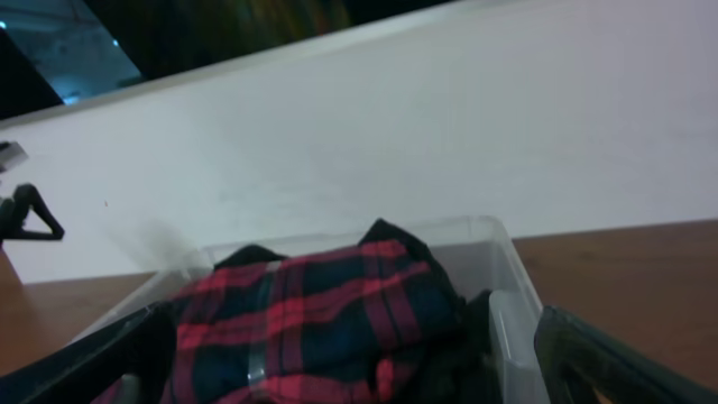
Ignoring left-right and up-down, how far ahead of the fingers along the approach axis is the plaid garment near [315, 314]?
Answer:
~5.3 in.
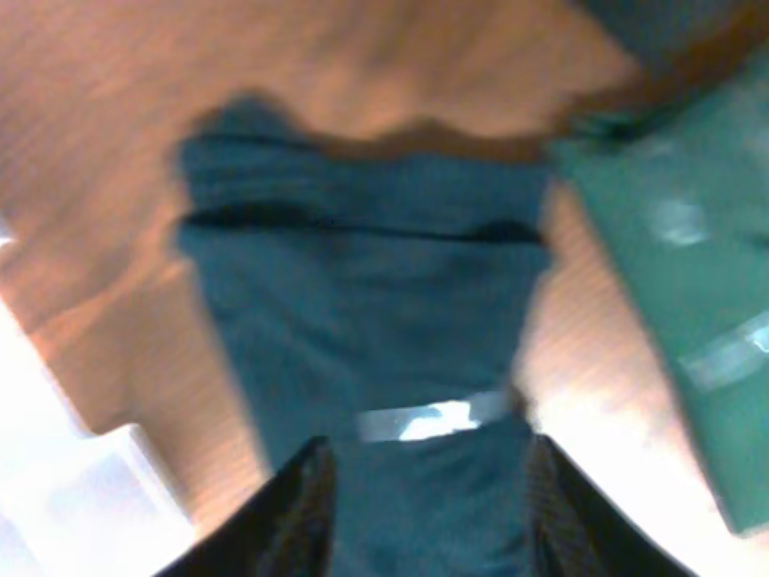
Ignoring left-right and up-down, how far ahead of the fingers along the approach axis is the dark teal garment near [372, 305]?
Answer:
~5.2 in.
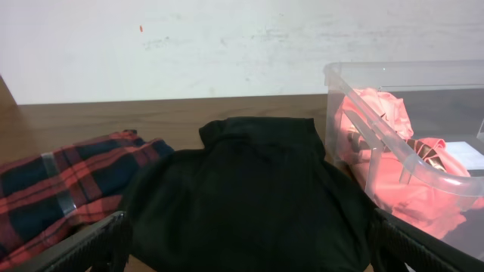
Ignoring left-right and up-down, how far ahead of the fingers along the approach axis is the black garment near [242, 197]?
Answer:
~5.8 in.
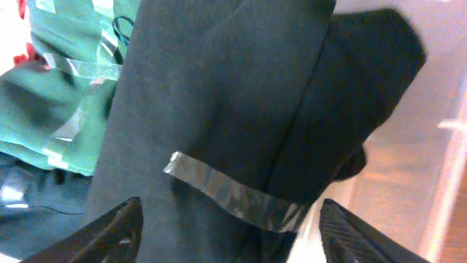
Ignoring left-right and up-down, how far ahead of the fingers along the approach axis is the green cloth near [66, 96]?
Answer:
~3.6 in.
